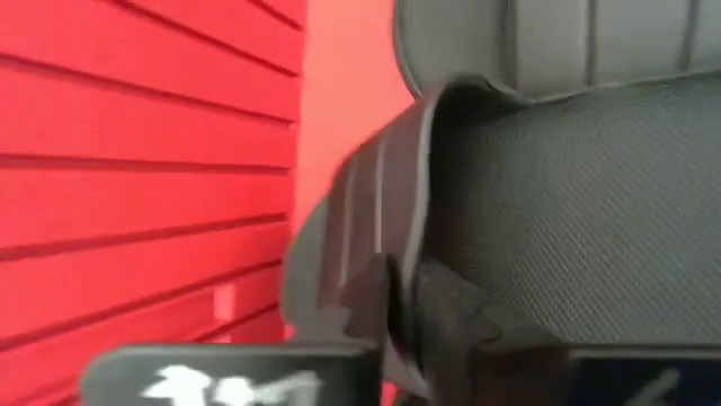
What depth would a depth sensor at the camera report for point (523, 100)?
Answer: About 145 mm from the camera.
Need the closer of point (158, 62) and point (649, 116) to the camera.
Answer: Point (649, 116) is closest.
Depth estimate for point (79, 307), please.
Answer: That's 148 mm.
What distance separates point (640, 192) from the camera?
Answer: That's 123 mm.
